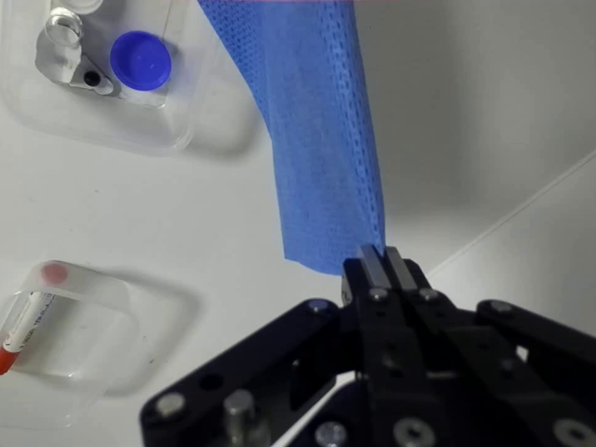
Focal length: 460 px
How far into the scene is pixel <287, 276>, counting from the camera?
The depth is 48.9 cm.
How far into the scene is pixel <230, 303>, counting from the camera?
The depth is 48.8 cm.
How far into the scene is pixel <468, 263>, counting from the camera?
The depth is 52.9 cm.
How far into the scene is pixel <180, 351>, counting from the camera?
The depth is 50.9 cm.
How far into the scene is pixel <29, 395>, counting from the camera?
The depth is 48.3 cm.
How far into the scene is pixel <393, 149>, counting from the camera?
The depth is 43.3 cm.
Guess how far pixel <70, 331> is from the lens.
The camera is 45.1 cm from pixel <70, 331>.
